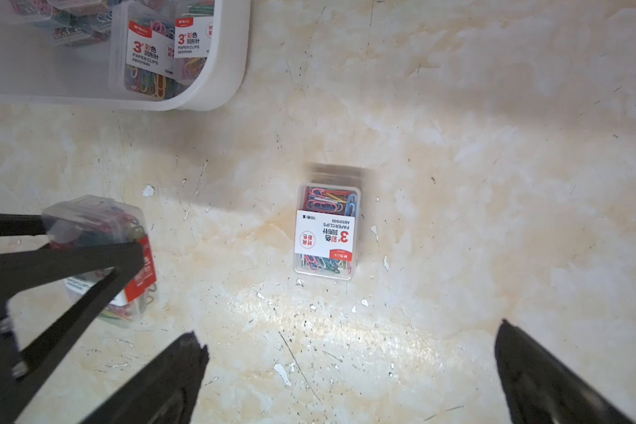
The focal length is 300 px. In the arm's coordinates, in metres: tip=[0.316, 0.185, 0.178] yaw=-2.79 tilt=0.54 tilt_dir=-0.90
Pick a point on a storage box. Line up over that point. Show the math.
Storage box: pixel (237, 6)
Spot straight below the gripper: (387, 249)
Offset right in the image ≈ -0.116 m
Offset up in the image ≈ 0.183 m
Image right, in the arm's axes = (cos(yaw), sin(yaw)) = (cos(-2.79), sin(-2.79)) = (-0.939, -0.344)
Image up, in the arm's axes = (-sin(yaw), cos(yaw)) = (0.344, -0.939)
Move = offset right × image right + offset up × image up = -0.116 × (-0.939, -0.344) + 0.183 × (0.344, -0.939) = (0.172, -0.132) m
Target = tip + move = (0.316, 0.185) + (0.172, -0.132) = (0.488, 0.053) m
Distance to move = √(0.172² + (-0.132)²) = 0.217 m
Lined up to begin with (within 0.02 m)? 0.217 ≥ 0.02, so no
